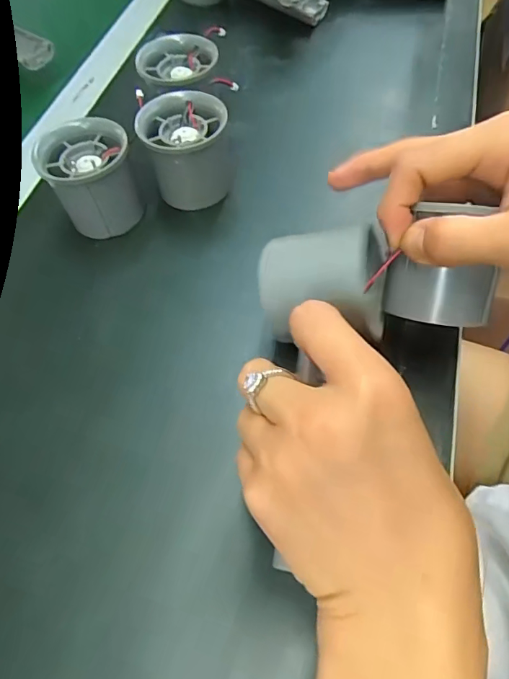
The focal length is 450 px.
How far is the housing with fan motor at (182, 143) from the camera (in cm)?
29.9
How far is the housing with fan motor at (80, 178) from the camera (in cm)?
28.6
